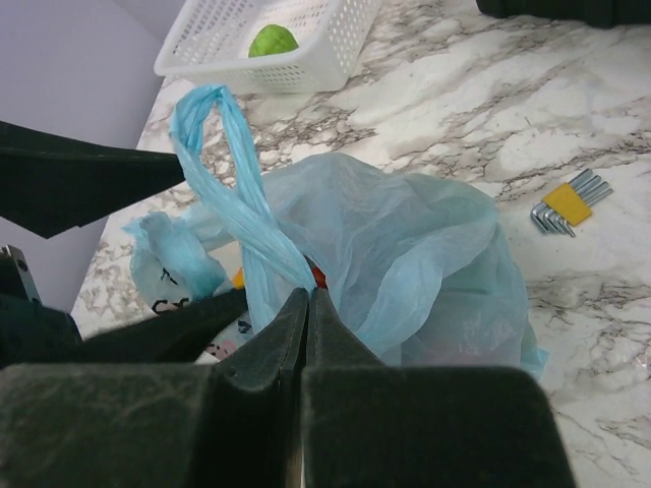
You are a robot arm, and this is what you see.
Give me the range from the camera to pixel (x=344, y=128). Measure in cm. 49.5 centimeters
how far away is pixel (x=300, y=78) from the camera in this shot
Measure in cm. 50.0 centimeters
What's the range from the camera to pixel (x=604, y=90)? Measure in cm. 34.0 centimeters
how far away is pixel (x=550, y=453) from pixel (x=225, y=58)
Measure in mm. 764 millimeters
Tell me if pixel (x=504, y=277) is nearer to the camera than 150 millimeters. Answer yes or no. No
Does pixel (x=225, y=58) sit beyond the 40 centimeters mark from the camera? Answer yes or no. Yes
